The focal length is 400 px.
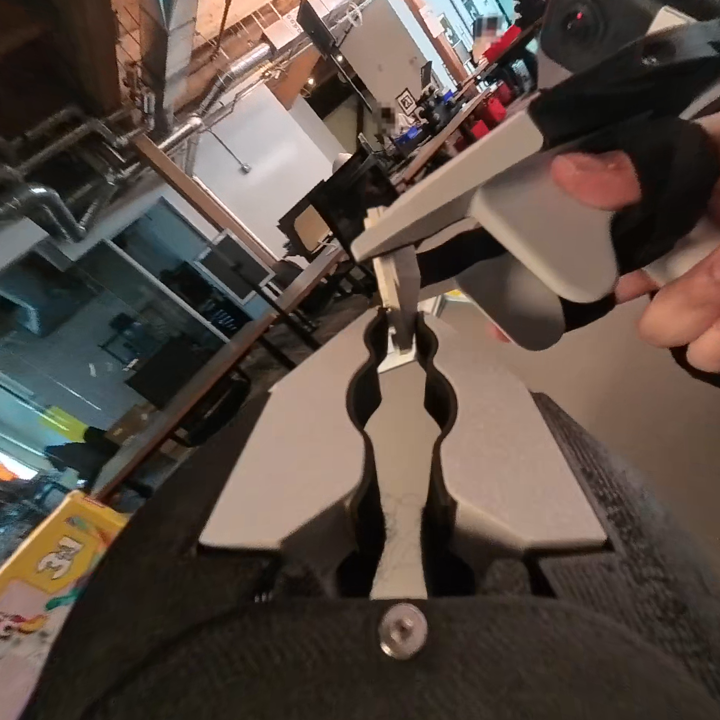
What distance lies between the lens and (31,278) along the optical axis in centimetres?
507.8

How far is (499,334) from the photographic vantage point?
0.209m

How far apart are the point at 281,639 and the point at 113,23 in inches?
179.85

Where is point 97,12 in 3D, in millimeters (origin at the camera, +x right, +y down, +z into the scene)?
(-1870, -2529, 3163)

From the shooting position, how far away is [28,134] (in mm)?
4002

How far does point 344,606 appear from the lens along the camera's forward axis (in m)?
0.054

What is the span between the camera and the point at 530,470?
0.073 m

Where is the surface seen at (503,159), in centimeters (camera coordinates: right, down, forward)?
(4.2, -5.8, 11.1)

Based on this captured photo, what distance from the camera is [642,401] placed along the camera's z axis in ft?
0.592

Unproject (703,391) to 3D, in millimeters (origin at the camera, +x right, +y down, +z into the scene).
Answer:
(153, 14, 161)

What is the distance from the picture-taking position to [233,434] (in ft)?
0.288

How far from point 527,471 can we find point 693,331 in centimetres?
9.9

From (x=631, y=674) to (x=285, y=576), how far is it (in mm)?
46

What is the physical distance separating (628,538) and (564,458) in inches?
0.69

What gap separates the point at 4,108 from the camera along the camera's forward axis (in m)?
3.787

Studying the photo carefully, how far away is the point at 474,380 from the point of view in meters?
0.097

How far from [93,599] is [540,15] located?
4766 millimetres

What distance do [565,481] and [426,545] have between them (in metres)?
0.171
